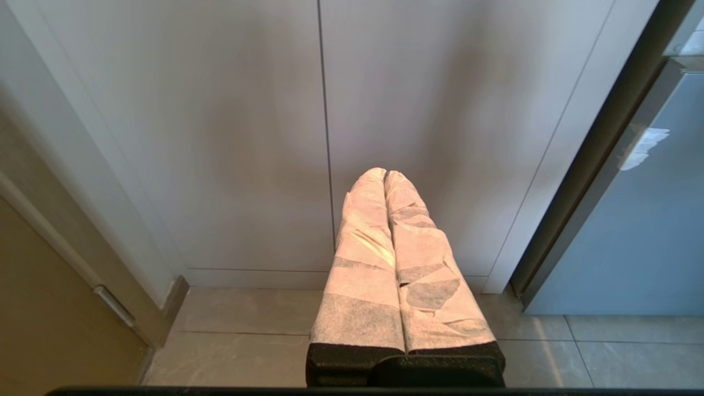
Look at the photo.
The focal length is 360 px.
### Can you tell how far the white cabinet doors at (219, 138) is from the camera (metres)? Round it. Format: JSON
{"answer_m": 0.76}

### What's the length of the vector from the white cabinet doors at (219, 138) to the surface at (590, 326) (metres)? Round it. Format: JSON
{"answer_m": 1.16}

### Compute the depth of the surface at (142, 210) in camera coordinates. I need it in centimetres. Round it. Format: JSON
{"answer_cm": 91}

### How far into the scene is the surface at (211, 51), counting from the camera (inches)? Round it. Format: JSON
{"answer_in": 25}

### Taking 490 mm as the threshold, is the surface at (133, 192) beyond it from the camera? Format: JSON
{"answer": true}

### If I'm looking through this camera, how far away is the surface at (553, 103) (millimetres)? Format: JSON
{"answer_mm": 685}

